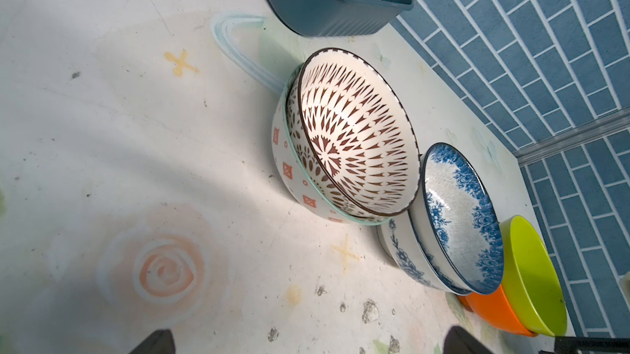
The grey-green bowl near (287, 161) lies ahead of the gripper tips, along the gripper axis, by 9.2 centimetres.
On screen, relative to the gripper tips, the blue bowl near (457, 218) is higher.
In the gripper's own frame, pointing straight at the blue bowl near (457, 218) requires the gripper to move down.
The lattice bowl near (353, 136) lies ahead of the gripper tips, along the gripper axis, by 17.0 centimetres.
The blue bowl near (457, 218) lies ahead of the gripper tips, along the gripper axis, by 17.0 centimetres.
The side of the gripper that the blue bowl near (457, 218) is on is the right.
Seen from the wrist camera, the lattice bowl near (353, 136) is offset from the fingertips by 4.0 centimetres right.
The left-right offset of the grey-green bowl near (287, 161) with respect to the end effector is 1.2 centimetres left.
